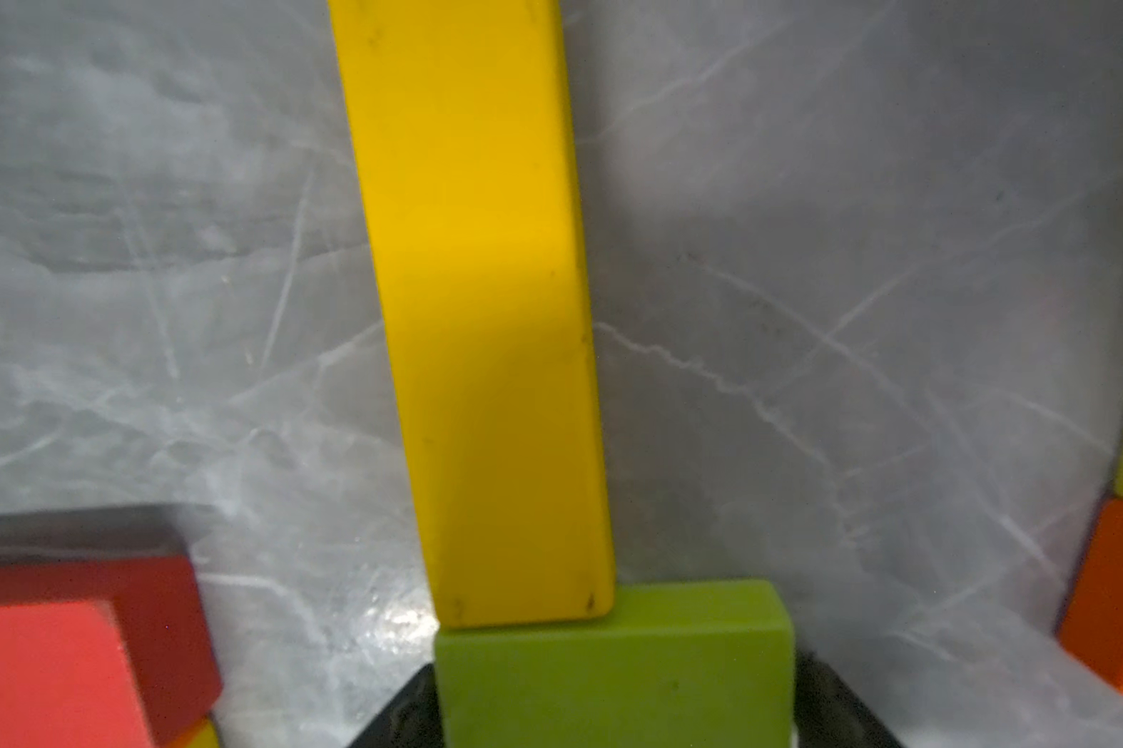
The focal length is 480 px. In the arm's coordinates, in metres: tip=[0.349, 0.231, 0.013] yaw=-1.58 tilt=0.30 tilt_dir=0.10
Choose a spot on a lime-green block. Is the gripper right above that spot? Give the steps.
Lime-green block: pixel (614, 689)
Spot straight below the gripper: (604, 694)
Gap right in the picture ≈ 0.002 m
Gap up in the picture ≈ 0.011 m
Picture right, in the arm's axes = (cos(yaw), sin(yaw)) = (cos(-1.58), sin(-1.58)) = (-0.009, -1.000)
Picture up, in the arm's axes = (-sin(yaw), cos(yaw)) = (1.000, -0.009)
Move = gap right × picture right + gap up × picture up = 0.002 × (-0.009, -1.000) + 0.011 × (1.000, -0.009) = (0.011, -0.002) m
Goal = tip + move = (0.349, 0.231) + (0.011, -0.002) = (0.360, 0.229) m
Distance to move = √(0.011² + (-0.002)²) = 0.011 m
Lined up (within 0.02 m)? 0.011 < 0.02, so yes
